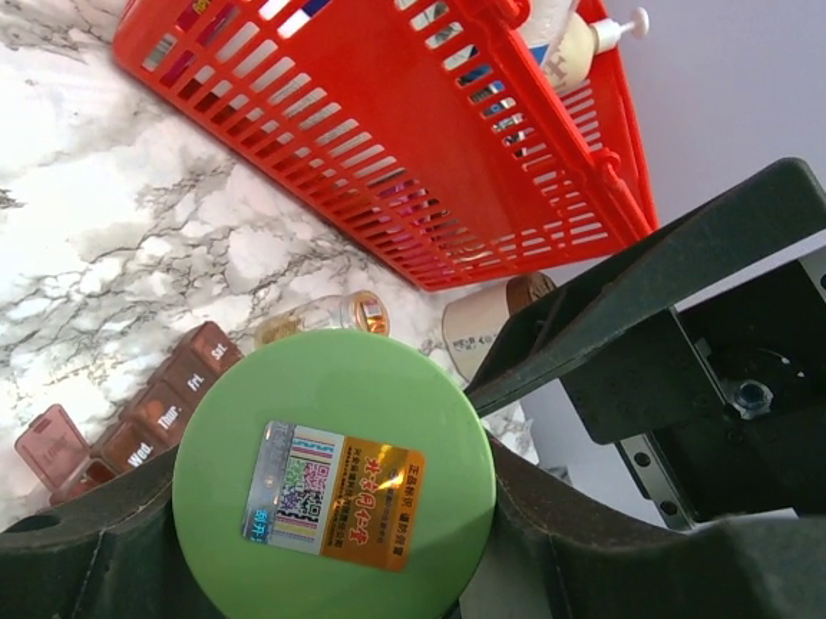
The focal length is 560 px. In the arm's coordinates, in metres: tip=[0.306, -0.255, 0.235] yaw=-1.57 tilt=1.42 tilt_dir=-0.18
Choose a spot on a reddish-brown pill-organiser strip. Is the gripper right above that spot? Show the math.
Reddish-brown pill-organiser strip: at (53, 447)
Spot straight below the gripper: (15, 514)
Offset right in the image ≈ -0.002 m
Offset up in the image ≈ 0.027 m
Image right, in the arm's axes = (cos(yaw), sin(yaw)) = (cos(-1.57), sin(-1.57)) = (0.001, -1.000)
Image up, in the arm's axes = (-sin(yaw), cos(yaw)) = (1.000, 0.001)
Move = offset right · image right + offset up · image up = -0.002 · (0.001, -1.000) + 0.027 · (1.000, 0.001) = (0.027, 0.002) m
Goal = tip + move = (0.306, -0.255) + (0.027, 0.002) = (0.333, -0.253) m
Distance to move = √(0.027² + 0.002²) = 0.027 m
Lined up (within 0.02 m)? 0.027 ≥ 0.02, so no
